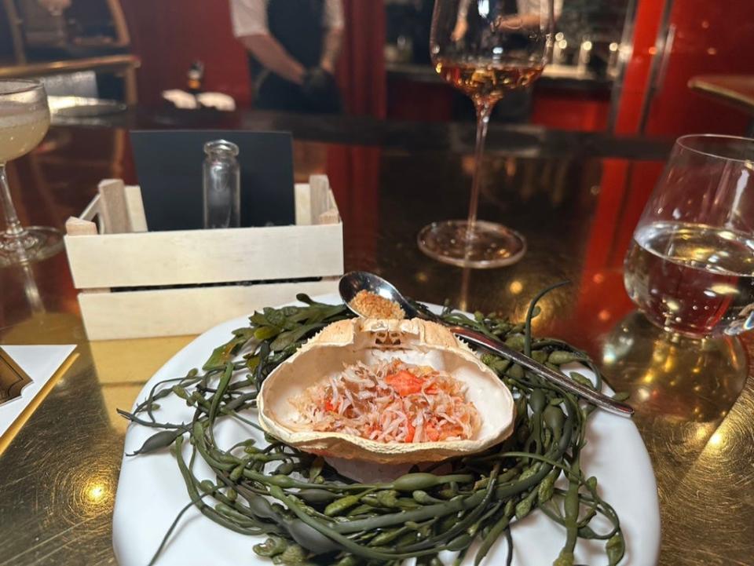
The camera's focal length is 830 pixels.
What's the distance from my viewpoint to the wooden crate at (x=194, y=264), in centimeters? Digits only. 52.4
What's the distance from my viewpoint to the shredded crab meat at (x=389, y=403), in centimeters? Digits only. 40.9
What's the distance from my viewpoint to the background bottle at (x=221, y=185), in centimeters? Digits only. 55.3
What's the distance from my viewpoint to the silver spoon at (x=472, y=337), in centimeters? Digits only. 46.7
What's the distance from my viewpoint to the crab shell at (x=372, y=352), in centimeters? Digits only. 44.0
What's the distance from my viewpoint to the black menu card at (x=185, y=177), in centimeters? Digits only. 57.4
